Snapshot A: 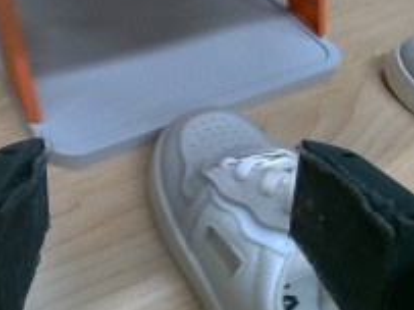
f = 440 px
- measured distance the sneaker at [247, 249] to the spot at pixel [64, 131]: 12.5 cm
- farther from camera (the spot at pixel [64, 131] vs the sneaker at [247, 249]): The spot at pixel [64, 131]
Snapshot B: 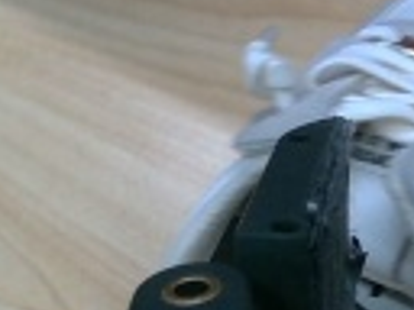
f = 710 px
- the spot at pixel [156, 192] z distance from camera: 21.6 cm
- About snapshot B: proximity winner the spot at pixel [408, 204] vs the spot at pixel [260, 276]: The spot at pixel [260, 276]
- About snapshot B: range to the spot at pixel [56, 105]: 24.2 cm
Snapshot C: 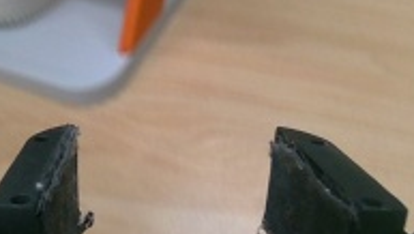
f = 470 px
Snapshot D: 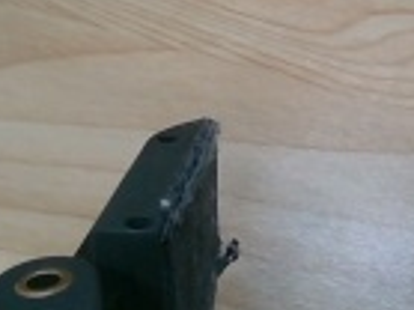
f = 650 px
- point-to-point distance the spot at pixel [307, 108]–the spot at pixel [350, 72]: 1.3 cm
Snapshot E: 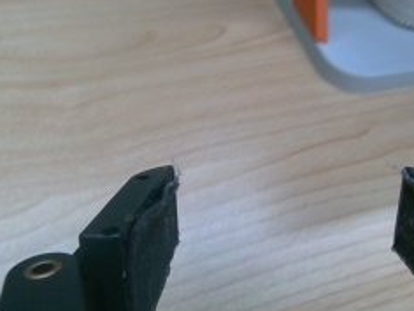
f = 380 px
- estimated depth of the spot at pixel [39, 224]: 15.6 cm
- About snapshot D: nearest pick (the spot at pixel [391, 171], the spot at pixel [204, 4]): The spot at pixel [391, 171]
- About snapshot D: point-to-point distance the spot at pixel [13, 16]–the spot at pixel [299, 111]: 7.5 cm
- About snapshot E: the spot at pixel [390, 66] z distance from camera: 21.3 cm
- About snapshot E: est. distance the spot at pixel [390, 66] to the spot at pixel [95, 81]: 16.3 cm
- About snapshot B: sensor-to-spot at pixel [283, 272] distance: 7.4 cm
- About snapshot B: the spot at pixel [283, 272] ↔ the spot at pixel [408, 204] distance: 5.9 cm
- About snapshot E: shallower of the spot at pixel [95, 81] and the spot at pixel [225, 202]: The spot at pixel [225, 202]
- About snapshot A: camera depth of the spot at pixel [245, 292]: 17.3 cm
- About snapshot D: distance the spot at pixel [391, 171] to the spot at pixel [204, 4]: 6.2 cm
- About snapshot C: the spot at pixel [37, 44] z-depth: 23.7 cm
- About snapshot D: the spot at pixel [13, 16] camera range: 16.3 cm
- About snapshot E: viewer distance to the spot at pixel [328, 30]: 22.7 cm
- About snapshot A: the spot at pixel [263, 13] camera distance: 36.7 cm
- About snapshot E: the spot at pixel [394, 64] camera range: 21.4 cm
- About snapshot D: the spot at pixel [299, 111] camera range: 13.5 cm
